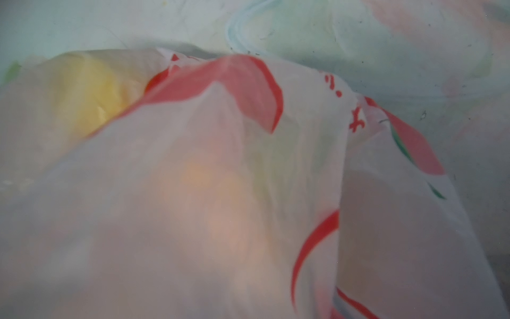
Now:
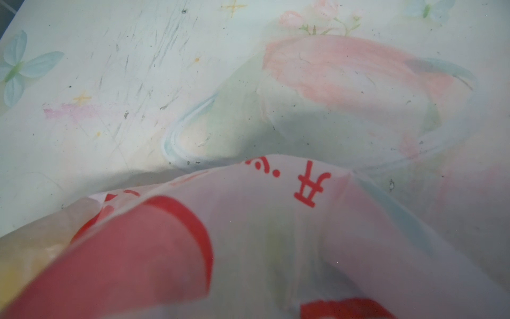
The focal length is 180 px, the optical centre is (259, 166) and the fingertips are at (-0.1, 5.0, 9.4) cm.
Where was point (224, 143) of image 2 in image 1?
[285, 42]
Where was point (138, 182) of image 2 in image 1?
[199, 55]
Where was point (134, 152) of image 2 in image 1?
[198, 30]
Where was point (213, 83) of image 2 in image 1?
out of view
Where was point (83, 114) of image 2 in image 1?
out of view
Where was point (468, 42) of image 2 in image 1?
out of view
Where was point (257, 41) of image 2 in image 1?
out of view
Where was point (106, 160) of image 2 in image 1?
[171, 31]
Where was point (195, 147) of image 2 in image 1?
[257, 39]
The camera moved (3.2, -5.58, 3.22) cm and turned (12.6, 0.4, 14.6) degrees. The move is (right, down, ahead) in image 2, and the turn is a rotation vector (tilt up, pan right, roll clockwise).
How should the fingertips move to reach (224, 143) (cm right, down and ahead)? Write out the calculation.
Match in image 1: (285, 42)
Lens distortion: small, but non-square pixels can throw off triangulation
Depth by eye ≈ 16.5 cm
Right of the camera = (x - centre x) * depth / focal length = (224 - 259) * 16.5 / 180 = -3.2 cm
Down from the camera = (y - centre y) * depth / focal length = (143 - 166) * 16.5 / 180 = -2.1 cm
Offset = (right, down, depth) - fingertips = (-3.2, -2.1, 16.5) - (-0.1, 5.0, 9.4) = (-3.1, -7.1, 7.1) cm
Is that point where the fingertips would close? no
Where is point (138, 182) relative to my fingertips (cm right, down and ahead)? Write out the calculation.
Match in image 1: (199, 55)
Lens distortion: small, but non-square pixels can throw off triangulation
Depth by eye ≈ 16.6 cm
Right of the camera ≈ -11.2 cm
Down from the camera ≈ 1.3 cm
Offset = (right, down, depth) - fingertips = (-11.2, 1.3, 16.6) - (-0.1, 5.0, 9.4) = (-11.1, -3.7, 7.2) cm
Is that point where the fingertips would close? no
